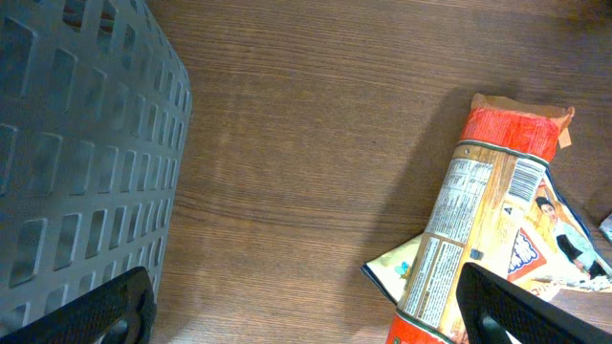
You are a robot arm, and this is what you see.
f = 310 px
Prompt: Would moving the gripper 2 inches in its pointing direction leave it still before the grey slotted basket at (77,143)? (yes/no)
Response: Yes

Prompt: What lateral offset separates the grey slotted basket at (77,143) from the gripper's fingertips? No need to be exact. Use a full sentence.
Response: Laterally, the grey slotted basket at (77,143) lies away from the gripper tips by 5 inches left.

